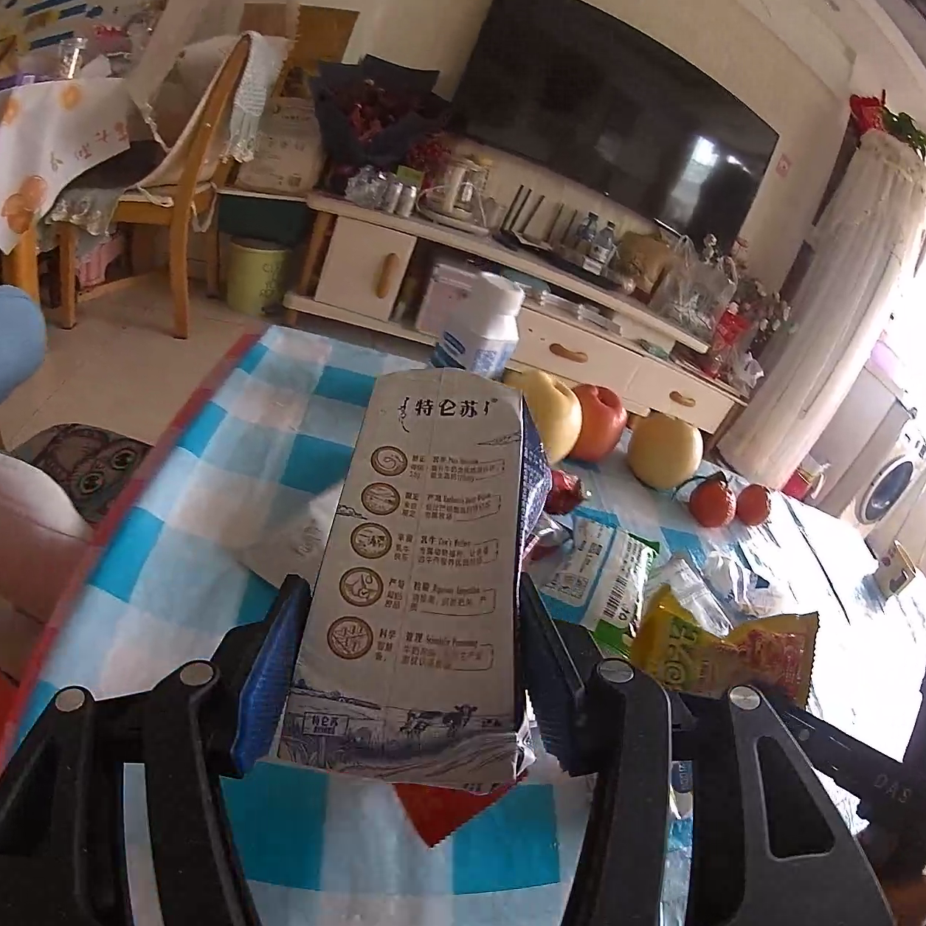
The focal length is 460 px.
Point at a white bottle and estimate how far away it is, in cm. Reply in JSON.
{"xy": [481, 336], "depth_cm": 32.1}
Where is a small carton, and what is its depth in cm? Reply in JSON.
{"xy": [407, 686], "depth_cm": 8.8}
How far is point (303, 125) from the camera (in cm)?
109.5
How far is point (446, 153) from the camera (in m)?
1.211
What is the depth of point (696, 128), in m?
1.050
